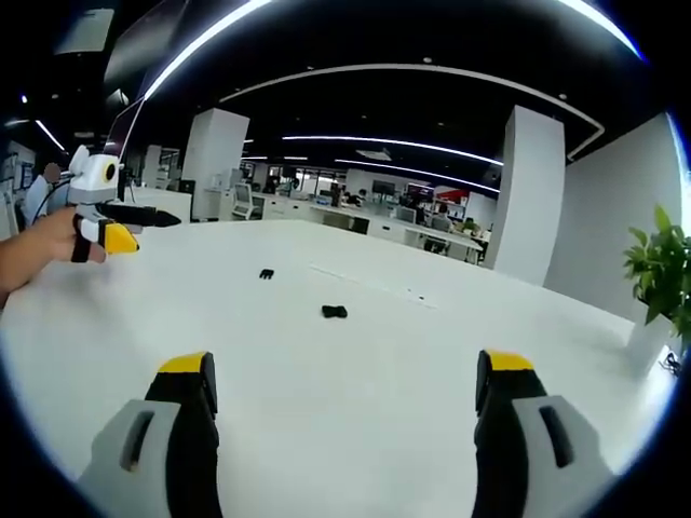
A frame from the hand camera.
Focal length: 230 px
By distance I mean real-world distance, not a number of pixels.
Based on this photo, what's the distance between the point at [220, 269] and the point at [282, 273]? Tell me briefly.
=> I'd say 11.1 centimeters.
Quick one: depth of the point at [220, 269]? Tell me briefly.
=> Estimated at 35.3 centimeters.
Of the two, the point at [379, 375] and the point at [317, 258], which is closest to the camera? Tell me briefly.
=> Going with the point at [379, 375].
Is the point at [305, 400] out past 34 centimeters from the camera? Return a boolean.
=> False
